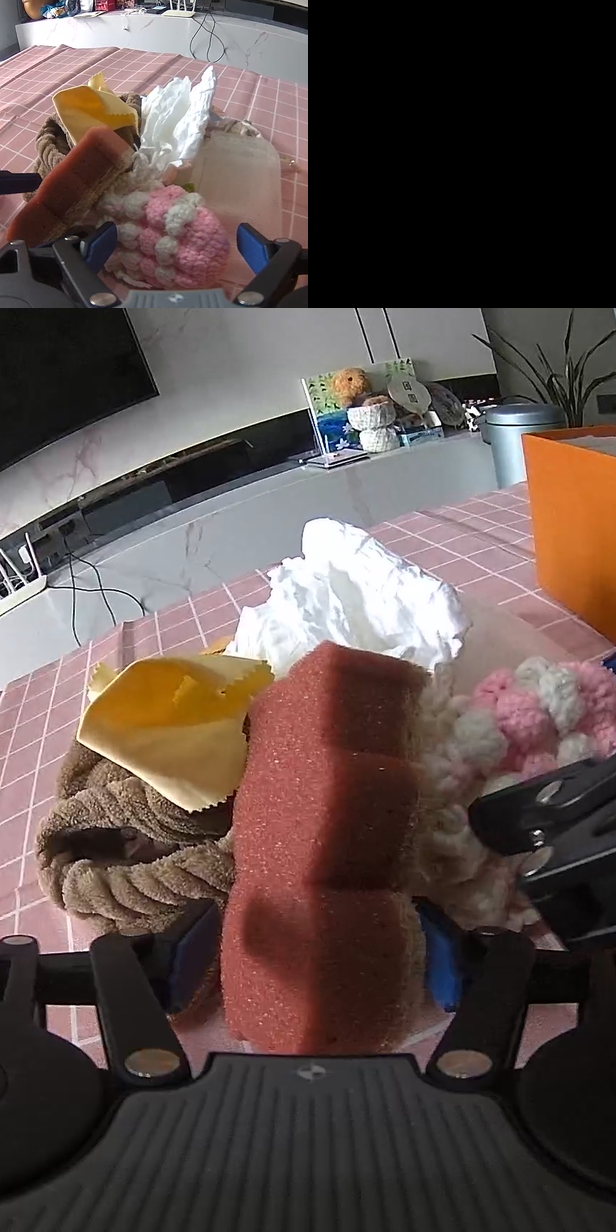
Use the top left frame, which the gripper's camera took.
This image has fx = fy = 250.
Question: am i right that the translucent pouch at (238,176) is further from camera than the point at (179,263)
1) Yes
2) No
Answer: 1

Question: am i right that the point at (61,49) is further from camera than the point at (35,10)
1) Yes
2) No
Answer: 2

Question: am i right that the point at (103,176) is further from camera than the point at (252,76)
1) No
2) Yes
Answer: 1

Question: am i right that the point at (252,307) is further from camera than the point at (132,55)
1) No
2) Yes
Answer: 1

